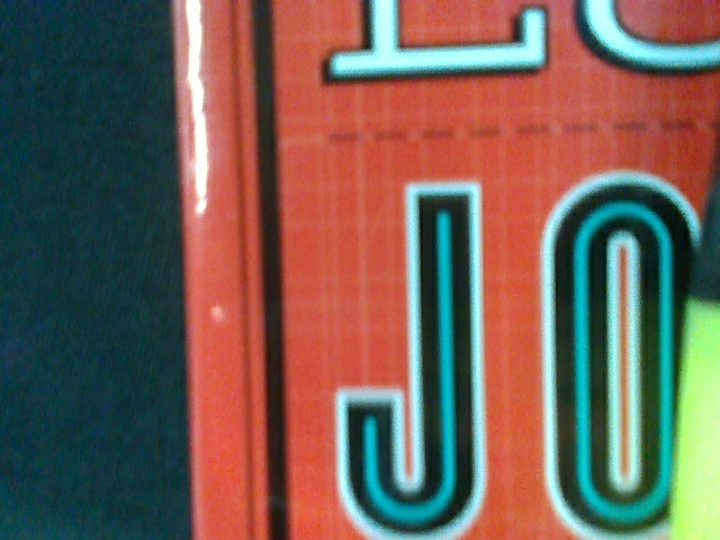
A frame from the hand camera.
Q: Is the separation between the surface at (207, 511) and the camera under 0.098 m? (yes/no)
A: Yes
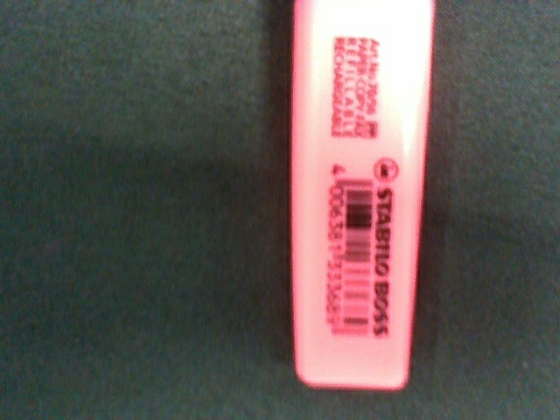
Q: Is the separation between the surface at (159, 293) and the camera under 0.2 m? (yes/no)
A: Yes
